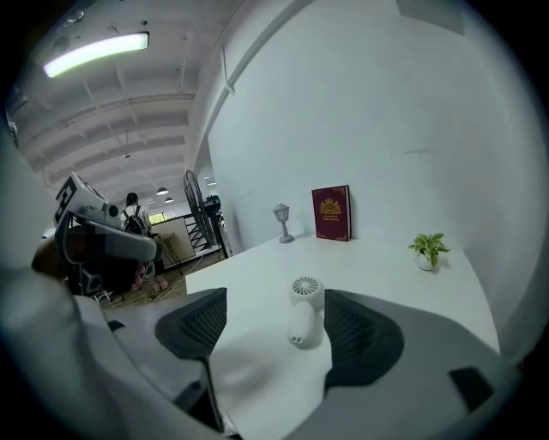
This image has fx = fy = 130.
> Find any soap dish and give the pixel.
I can't spot any soap dish.
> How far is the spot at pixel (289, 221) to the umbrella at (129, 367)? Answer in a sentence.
The camera can't see the umbrella from here.
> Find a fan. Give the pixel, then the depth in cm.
(302, 313), 19.1 centimeters
